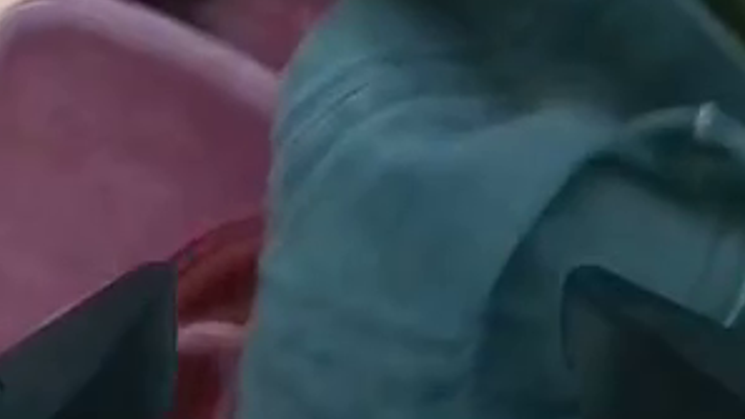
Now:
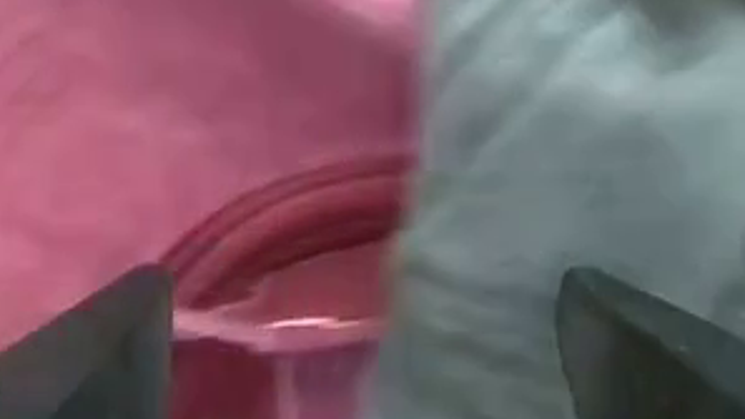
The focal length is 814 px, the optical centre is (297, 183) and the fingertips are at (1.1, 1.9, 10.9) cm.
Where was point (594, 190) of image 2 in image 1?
[373, 229]
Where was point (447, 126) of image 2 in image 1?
[278, 177]
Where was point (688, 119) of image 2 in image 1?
[441, 173]
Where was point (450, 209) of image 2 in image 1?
[281, 239]
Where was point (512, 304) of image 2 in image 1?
[327, 315]
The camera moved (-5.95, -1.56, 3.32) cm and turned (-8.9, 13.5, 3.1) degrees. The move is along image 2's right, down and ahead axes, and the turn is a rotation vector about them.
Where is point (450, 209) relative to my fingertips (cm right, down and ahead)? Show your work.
In image 1: (281, 239)
Lens distortion: small
Without the rotation = (281, 239) rotated by (8.9, -13.5, -3.1) degrees = (84, 118)
Disparity in x = 84 − 450 = -366 px
Pixels from centre = 84 − 297 = -213 px
Depth = (focal length × move right − pixels from centre × move ahead) / disparity = (814 × (-5.95) − (-213) × 3.32) / (-366) = (-4843.3 − (-707.16)) / (-366) = -4136.14 / (-366) = 11.3 cm
Right of the camera = (x − centre x) × depth / focal length = (450 − 297) × 11.3 / 814 = 2.1 cm
Down from the camera = (y − centre y) × depth / focal length = (209 − 183) × 11.3 / 814 = 0.4 cm
Offset = (right, down, depth) − fingertips = (2.1, 0.4, 11.3) − (1.1, 1.9, 10.9) = (1.0, -1.5, 0.4) cm
Between the fingers? maybe
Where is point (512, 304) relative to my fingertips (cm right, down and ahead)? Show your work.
In image 1: (327, 315)
Lens distortion: small
Without the rotation = (327, 315) rotated by (8.9, -13.5, -3.1) degrees = (137, 192)
Disparity in x = 137 − 512 = -375 px
Pixels from centre = 137 − 297 = -160 px
Depth = (focal length × move right − pixels from centre × move ahead) / disparity = (814 × (-5.95) − (-160) × 3.32) / (-375) = (-4843.3 − (-531.2)) / (-375) = -4312.1 / (-375) = 11.5 cm
Right of the camera = (x − centre x) × depth / focal length = (512 − 297) × 11.5 / 814 = 3.0 cm
Down from the camera = (y − centre y) × depth / focal length = (304 − 183) × 11.5 / 814 = 1.7 cm
Offset = (right, down, depth) − fingertips = (3.0, 1.7, 11.5) − (1.1, 1.9, 10.9) = (1.9, -0.2, 0.6) cm
Between the fingers? maybe
